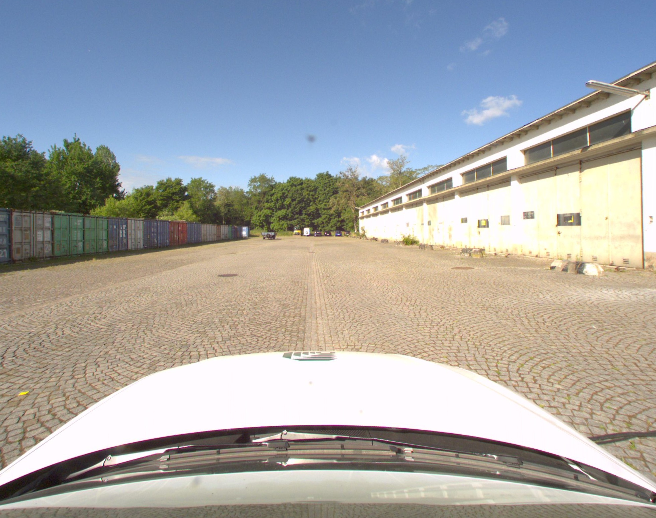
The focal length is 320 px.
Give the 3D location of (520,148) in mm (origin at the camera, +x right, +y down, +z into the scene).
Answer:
(8691, -5020, 14963)

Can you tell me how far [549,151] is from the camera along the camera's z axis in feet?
44.5

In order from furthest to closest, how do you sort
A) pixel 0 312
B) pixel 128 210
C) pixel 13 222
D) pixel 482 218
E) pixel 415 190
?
pixel 128 210 > pixel 415 190 > pixel 482 218 > pixel 13 222 > pixel 0 312

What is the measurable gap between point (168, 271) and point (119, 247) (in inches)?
527

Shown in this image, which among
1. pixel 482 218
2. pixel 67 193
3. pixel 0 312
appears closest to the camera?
pixel 0 312

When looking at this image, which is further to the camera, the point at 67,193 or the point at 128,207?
the point at 67,193

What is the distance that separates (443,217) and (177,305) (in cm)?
2141

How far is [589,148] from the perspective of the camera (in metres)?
11.1

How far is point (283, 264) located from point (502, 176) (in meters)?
11.7

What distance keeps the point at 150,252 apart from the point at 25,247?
907 cm

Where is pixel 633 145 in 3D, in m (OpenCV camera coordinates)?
(9.16, -3.40, 10.17)

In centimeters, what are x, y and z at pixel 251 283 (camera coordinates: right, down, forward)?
(-225, 68, 928)

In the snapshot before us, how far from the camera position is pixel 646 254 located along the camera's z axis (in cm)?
999

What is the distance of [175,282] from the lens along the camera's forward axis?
31.3 ft

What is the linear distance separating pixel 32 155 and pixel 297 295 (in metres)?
44.0

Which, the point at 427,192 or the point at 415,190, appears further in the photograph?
the point at 415,190

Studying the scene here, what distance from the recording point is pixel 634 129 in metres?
9.87

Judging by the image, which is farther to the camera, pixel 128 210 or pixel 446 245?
pixel 128 210

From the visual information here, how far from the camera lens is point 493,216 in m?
17.7

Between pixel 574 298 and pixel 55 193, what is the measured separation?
49199 millimetres

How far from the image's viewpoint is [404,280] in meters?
9.52

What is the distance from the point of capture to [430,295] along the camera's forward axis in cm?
732

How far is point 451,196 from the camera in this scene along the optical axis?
74.6ft
